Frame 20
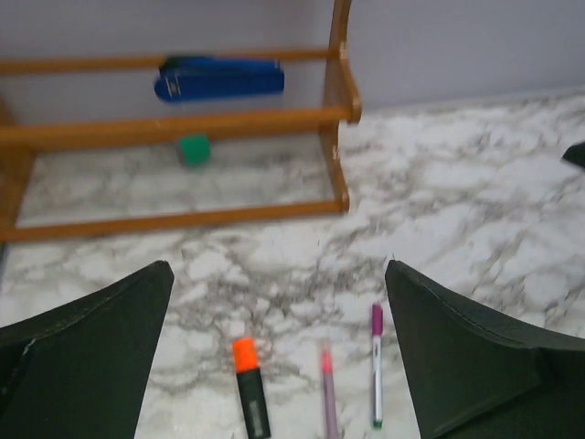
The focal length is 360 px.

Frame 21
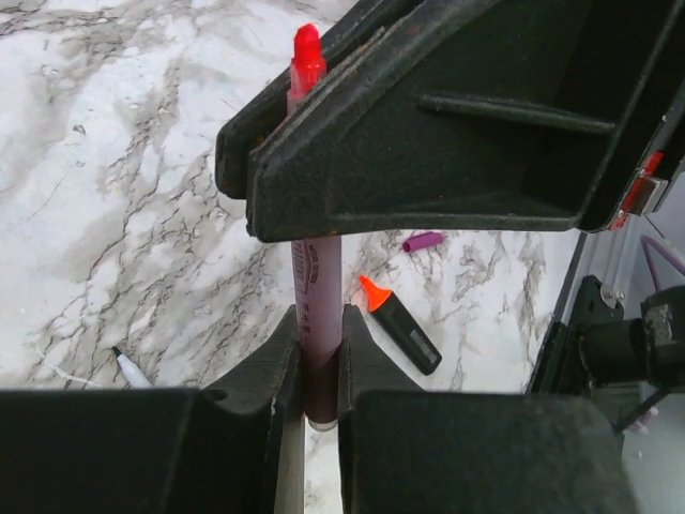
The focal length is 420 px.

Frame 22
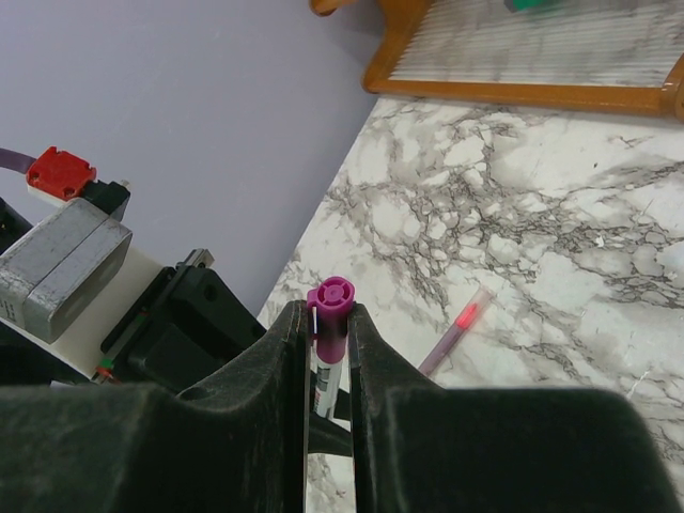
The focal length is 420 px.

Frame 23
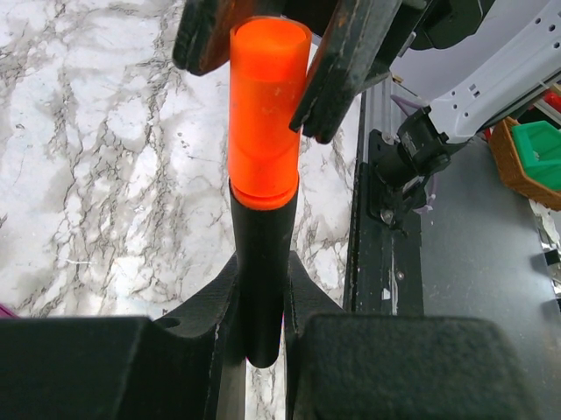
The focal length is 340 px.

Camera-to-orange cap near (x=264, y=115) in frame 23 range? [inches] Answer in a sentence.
It's about 2.4 in away.
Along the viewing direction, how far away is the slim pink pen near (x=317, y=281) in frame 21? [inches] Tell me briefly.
Close to 3.7 in.
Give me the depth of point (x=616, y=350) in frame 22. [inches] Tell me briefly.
Looks like 11.0 in.
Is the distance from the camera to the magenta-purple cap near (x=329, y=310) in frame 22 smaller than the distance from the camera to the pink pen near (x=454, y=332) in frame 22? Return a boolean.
true
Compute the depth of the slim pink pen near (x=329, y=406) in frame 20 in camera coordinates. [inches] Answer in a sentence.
It's about 15.5 in away.
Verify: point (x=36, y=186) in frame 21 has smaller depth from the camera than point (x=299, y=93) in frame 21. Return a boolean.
false
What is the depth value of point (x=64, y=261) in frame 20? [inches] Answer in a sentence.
I'd say 18.9 in.
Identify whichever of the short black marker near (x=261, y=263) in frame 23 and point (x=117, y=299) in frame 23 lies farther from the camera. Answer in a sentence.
I think point (x=117, y=299) in frame 23.
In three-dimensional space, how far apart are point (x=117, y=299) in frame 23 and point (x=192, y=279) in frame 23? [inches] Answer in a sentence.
It's about 2.9 in.
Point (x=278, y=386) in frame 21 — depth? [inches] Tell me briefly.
3.2 in from the camera.
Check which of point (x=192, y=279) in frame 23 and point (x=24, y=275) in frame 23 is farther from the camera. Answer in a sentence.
Point (x=192, y=279) in frame 23 is further away.
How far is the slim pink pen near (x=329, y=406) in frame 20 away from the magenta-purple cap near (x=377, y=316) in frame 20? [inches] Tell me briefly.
Roughly 4.7 in.
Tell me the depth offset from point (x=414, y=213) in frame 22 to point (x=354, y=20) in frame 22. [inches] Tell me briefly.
Around 7.2 in, I think.
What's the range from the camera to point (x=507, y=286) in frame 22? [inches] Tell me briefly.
About 14.3 in.
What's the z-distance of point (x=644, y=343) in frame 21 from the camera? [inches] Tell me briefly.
15.4 in from the camera.
